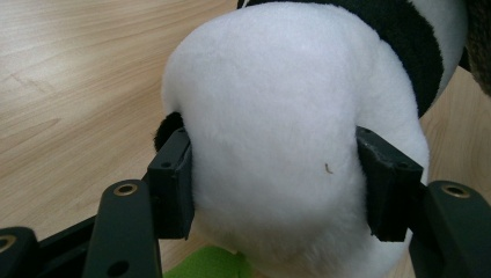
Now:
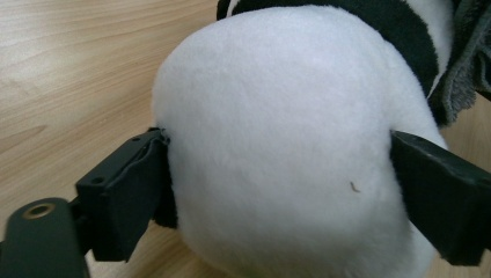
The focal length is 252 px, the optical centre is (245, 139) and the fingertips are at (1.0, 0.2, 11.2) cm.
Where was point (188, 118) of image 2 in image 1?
[186, 97]
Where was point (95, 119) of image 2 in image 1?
[103, 112]
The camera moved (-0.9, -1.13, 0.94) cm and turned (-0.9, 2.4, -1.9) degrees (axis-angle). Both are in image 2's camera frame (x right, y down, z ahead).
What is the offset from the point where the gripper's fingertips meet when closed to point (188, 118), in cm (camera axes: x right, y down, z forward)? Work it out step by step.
Match in image 1: (186, 97)
Lens distortion: small
With the camera's turn undone = (186, 97) rotated by (0.9, -2.4, 1.9) degrees = (176, 90)
Shift in y = 90 - 118 = -28 px
Pixels from centre = 90 - 139 = -49 px
Depth = (focal length * move down - pixels from centre * move ahead) / shift = (252 * (-1.13) - (-49) * 0.94) / (-28) = (-284.76 - (-46.06)) / (-28) = -238.7 / (-28) = 8.5 cm
Right of the camera = (x - centre x) * depth / focal length = (188 - 245) * 8.5 / 252 = -1.9 cm
Down from the camera = (y - centre y) * depth / focal length = (118 - 139) * 8.5 / 252 = -0.7 cm
Offset = (right, down, depth) - fingertips = (-1.9, -0.7, 8.5) - (1.0, 0.2, 11.2) = (-2.9, -0.9, -2.7) cm
If I closed now, would that point be between the fingertips? maybe
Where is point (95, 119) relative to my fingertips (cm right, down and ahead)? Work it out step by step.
Match in image 1: (103, 112)
Lens distortion: small
With the camera's turn undone = (103, 112) rotated by (0.9, -2.4, 1.9) degrees = (90, 102)
Shift in y = 102 - 119 = -17 px
Pixels from centre = 102 - 139 = -37 px
Depth = (focal length * move down - pixels from centre * move ahead) / shift = (252 * (-1.13) - (-37) * 0.94) / (-17) = (-284.76 - (-34.78)) / (-17) = -249.98 / (-17) = 14.7 cm
Right of the camera = (x - centre x) * depth / focal length = (95 - 245) * 14.7 / 252 = -8.8 cm
Down from the camera = (y - centre y) * depth / focal length = (119 - 139) * 14.7 / 252 = -1.2 cm
Offset = (right, down, depth) - fingertips = (-8.8, -1.2, 14.7) - (1.0, 0.2, 11.2) = (-9.8, -1.4, 3.5) cm
If I closed now, would that point be between the fingertips? no
